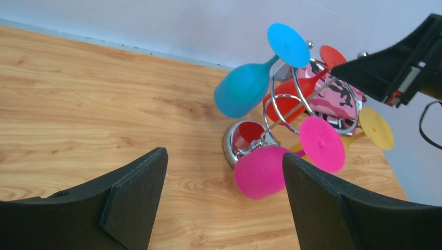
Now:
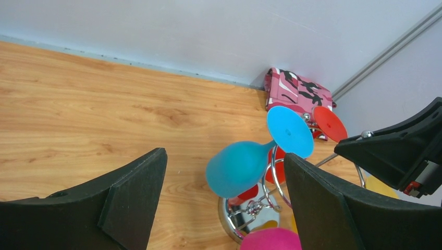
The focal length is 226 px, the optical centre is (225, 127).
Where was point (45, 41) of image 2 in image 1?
[67, 31]
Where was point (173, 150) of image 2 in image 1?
[193, 145]
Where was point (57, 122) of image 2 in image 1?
[78, 113]
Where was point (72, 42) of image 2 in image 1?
[93, 31]
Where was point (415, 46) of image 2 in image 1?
out of view
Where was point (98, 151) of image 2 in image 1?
[118, 144]
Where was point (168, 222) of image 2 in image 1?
[187, 219]
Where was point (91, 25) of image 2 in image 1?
[112, 13]
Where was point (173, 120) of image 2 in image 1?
[194, 113]
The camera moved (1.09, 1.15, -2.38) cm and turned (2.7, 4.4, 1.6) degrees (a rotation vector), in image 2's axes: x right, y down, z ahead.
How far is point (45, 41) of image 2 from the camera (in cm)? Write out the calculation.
In image 1: (67, 31)
Lens distortion: small
With the camera's turn undone = (67, 31) rotated by (-2.7, -4.4, -1.6) degrees = (40, 43)
Shift in x = 40 - 45 = -5 px, too small to triangulate
Estimated depth: about 50.8 cm
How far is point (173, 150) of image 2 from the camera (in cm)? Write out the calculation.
In image 1: (193, 145)
Lens distortion: small
With the camera's turn undone = (193, 145) rotated by (-2.7, -4.4, -1.6) degrees = (176, 157)
Shift in y = 157 - 150 = 7 px, too small to triangulate
Estimated depth: about 49.4 cm
